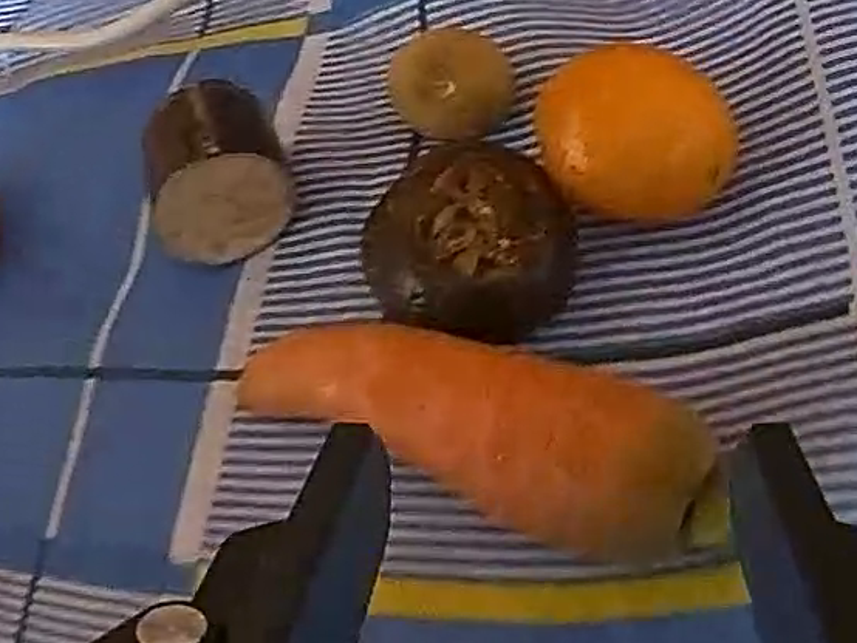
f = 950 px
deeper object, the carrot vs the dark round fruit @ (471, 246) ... The dark round fruit.
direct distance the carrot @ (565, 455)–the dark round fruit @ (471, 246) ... 4.9 centimetres.
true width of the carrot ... 2.4 centimetres.
